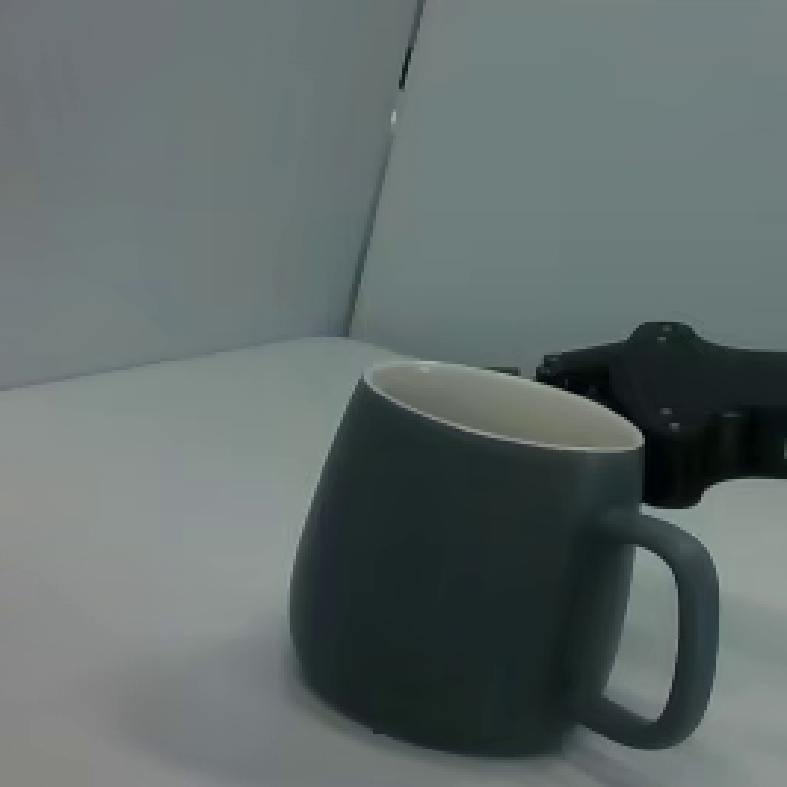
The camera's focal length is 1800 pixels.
(1) Could you tell me whether the cup at x=463, y=557 would fit into a gap 50 mm wide? Reply YES or NO.
Solution: NO
(2) So how far away from us is the cup at x=463, y=557 in this picture?
Solution: ~472 mm
